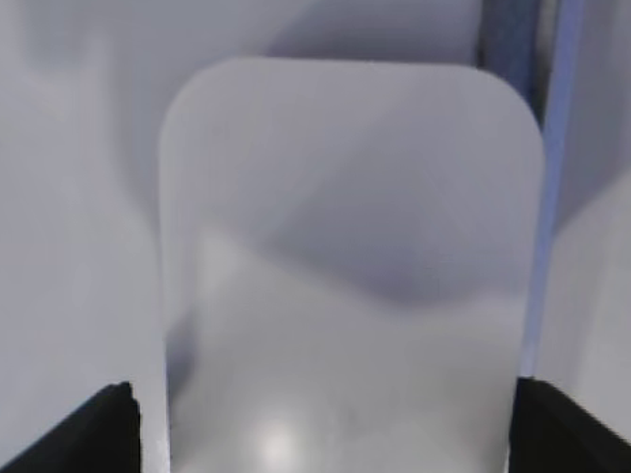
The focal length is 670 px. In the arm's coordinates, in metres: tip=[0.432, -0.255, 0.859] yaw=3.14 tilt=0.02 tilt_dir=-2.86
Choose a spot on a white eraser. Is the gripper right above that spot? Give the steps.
White eraser: pixel (347, 296)
Going straight down, the gripper lands at: (321, 423)
Error right in the picture ≈ 0.004 m
Error up in the picture ≈ 0.026 m
Picture right, in the arm's axes = (cos(yaw), sin(yaw)) = (cos(3.14), sin(3.14)) = (-1.000, 0.002)
Picture up, in the arm's axes = (-sin(yaw), cos(yaw)) = (-0.002, -1.000)
Move = error right * picture right + error up * picture up = 0.004 * (-1.000, 0.002) + 0.026 * (-0.002, -1.000) = (-0.004, -0.026) m
New position = tip + move = (0.432, -0.255) + (-0.004, -0.026) = (0.428, -0.281) m
Length of the move = sqrt((-0.004)^2 + (-0.026)^2) = 0.026 m
Lined up (within 0.02 m)? 0.026 >= 0.02, so no
